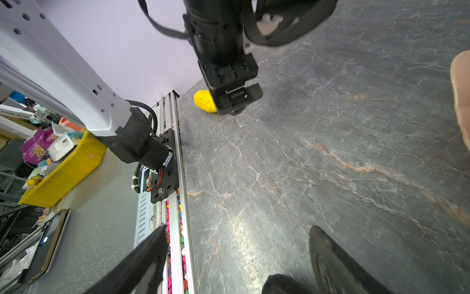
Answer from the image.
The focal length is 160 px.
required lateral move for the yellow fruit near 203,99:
Left.
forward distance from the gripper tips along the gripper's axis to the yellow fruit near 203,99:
13 in.
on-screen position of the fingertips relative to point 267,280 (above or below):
Above.
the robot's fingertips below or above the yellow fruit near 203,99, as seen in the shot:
Below.
